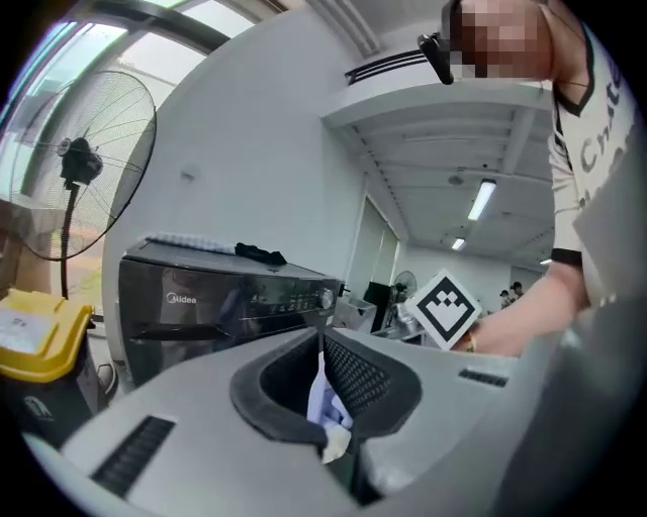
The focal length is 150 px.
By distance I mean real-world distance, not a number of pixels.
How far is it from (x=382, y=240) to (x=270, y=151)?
3412 millimetres

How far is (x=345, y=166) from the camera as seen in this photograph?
1774 mm

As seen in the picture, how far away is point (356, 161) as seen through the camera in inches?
77.20

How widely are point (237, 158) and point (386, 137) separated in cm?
181.5

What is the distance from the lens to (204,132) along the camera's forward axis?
0.643 meters

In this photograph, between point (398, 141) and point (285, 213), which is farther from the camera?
point (398, 141)

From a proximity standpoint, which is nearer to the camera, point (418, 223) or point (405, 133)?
point (405, 133)

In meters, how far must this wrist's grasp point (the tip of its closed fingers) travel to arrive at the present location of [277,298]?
0.255

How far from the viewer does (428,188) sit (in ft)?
7.593

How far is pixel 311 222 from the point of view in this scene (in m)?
1.497

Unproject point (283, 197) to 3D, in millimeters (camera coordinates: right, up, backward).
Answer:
(-320, 472, -1197)

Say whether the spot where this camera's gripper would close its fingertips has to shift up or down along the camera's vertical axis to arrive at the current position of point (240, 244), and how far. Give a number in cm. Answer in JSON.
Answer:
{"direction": "up", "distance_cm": 9.5}

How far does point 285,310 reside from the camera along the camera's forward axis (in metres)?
0.359

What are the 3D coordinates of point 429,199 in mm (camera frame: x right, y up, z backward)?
(2159, 1118, -2634)

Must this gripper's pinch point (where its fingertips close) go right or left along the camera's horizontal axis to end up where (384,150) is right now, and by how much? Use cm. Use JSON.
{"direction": "right", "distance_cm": 87.8}

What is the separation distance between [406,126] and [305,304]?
2105 mm

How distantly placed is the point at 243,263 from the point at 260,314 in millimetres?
152

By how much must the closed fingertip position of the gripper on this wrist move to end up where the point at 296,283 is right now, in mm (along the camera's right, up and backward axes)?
(-73, -19, -269)

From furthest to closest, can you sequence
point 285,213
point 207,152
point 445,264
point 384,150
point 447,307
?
point 445,264, point 384,150, point 285,213, point 207,152, point 447,307

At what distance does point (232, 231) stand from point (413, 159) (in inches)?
95.55

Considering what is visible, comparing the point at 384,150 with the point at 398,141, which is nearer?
the point at 398,141

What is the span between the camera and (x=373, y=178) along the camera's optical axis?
233.0 cm

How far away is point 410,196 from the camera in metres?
2.772

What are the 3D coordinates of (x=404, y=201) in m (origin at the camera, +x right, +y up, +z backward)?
(1.829, 1.181, -3.058)

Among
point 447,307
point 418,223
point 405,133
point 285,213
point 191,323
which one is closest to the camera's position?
point 447,307

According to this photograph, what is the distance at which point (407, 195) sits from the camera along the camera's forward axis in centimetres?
278.2

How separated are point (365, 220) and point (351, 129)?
1.594 meters
